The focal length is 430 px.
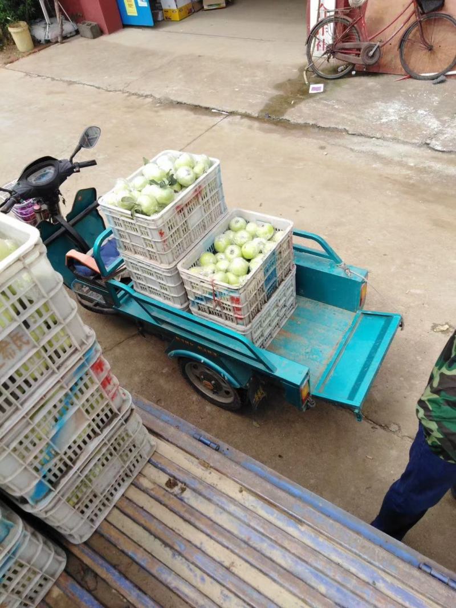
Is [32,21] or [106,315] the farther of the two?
[32,21]

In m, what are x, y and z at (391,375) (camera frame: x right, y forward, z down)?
(1.22, 3.22, 0.53)

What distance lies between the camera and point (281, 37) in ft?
27.7

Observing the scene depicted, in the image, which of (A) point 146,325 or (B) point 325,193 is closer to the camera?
(A) point 146,325

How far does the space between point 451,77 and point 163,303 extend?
5.87 m

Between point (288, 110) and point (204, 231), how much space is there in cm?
428

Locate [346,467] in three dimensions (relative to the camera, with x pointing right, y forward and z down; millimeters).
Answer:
(775, 2822, 1067)

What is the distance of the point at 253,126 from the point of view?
20.7 ft

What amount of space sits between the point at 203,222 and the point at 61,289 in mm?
1509

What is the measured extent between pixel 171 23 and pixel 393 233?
879 centimetres

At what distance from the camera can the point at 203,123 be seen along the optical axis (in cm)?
659

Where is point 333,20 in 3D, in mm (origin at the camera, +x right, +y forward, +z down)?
(1548, 6371, -4171)

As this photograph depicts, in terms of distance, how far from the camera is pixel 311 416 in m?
3.09

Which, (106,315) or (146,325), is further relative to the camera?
(106,315)

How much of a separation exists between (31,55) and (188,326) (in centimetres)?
1042

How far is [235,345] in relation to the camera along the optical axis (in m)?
2.64

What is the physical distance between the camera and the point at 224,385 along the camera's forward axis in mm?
2963

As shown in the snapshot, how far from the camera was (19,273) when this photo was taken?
142 centimetres

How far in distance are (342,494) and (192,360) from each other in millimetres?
1291

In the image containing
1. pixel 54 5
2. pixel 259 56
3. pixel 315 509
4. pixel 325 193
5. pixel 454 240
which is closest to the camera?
pixel 315 509

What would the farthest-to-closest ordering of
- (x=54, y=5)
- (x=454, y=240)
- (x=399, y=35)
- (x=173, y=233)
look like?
(x=54, y=5), (x=399, y=35), (x=454, y=240), (x=173, y=233)

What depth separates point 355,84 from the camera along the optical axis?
21.8 ft

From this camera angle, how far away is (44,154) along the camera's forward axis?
257 inches
